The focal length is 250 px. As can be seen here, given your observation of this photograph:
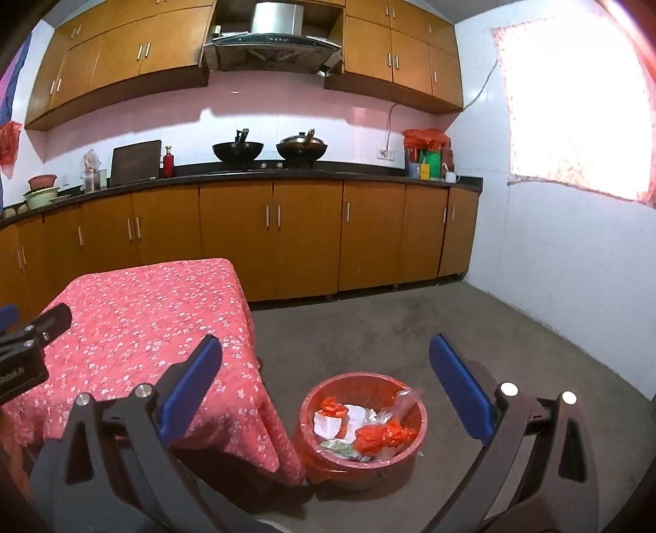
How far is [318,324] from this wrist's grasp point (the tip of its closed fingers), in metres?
1.206

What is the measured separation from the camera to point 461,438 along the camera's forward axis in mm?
611

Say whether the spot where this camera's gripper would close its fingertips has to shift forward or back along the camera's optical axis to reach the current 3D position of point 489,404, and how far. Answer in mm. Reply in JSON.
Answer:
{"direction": "back", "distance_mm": 65}

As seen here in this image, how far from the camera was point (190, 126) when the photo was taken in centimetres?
138.3

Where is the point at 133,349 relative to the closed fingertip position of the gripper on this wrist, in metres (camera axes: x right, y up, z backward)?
(-0.300, -0.090, -0.161)

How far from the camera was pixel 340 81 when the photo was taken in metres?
1.426

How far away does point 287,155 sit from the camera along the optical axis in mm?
1417

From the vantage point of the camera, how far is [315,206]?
131.0 centimetres

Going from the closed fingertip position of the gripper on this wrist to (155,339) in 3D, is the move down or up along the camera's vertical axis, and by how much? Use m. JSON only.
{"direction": "down", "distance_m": 0.078}

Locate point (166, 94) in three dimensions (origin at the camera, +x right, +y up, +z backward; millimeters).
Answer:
(-1163, 1260, -1224)

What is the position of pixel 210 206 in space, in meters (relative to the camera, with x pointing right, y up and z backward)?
(-0.578, 0.302, -1.132)

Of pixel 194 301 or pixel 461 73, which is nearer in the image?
pixel 194 301

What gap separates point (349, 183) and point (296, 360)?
3.098ft

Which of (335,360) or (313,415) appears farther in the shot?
(335,360)

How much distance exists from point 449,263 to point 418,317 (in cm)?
63.7

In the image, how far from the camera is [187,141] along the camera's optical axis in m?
1.412

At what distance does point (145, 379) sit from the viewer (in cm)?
24.1

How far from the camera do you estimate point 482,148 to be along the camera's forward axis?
1.538 metres

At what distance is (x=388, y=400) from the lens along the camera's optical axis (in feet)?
1.882

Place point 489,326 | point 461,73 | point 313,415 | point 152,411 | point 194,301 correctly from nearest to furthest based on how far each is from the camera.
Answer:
point 152,411 → point 194,301 → point 313,415 → point 489,326 → point 461,73

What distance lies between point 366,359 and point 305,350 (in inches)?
10.97

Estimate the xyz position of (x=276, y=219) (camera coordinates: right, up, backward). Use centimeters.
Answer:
(-25.9, 24.6, -126.6)

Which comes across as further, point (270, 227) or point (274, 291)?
point (274, 291)

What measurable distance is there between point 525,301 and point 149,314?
1974mm

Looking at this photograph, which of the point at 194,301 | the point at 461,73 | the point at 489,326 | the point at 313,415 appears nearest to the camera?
the point at 194,301

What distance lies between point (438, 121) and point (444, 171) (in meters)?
0.620

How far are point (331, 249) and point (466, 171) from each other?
53.79 inches
